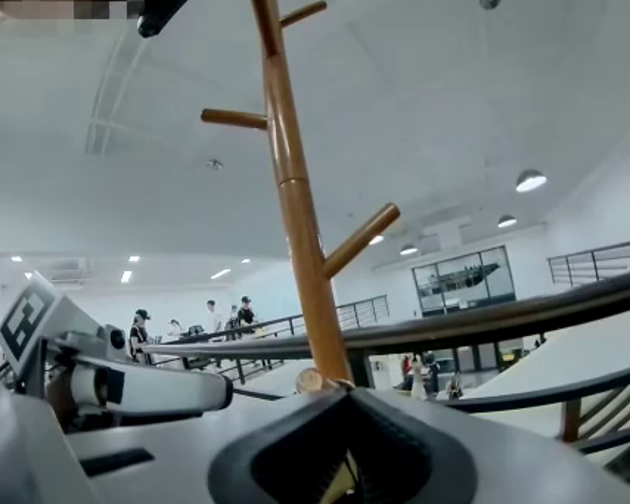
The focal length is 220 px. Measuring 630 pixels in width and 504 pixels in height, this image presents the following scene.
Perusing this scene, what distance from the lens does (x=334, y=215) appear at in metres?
4.878

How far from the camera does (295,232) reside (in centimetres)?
19.8

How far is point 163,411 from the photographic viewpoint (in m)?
0.094

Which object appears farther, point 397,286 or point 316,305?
point 397,286

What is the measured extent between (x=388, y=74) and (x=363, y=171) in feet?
5.694

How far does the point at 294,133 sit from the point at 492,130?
13.420ft

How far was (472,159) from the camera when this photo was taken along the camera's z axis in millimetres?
3317

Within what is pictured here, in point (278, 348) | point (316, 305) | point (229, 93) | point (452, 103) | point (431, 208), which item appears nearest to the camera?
point (316, 305)

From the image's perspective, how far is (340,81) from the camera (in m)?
2.265

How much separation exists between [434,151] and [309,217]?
4.015m

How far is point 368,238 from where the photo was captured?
197 mm

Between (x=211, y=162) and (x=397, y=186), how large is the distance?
328.6cm

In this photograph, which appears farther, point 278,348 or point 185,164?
point 185,164

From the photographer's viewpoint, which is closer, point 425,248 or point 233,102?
point 233,102

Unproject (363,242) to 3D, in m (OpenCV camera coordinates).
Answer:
(0.044, -0.009, 0.197)

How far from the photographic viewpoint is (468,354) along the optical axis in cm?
532.9

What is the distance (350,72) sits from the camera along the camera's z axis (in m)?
2.168

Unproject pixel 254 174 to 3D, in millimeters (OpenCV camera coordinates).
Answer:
(-887, -1125, 3194)

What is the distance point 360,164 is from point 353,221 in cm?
173.9

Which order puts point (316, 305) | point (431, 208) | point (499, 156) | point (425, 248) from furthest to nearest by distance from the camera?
point (425, 248), point (431, 208), point (499, 156), point (316, 305)

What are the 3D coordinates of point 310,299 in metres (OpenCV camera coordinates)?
(-0.004, 0.041, 0.187)

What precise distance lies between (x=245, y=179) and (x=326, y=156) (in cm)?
126.2

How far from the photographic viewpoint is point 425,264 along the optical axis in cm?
591.7
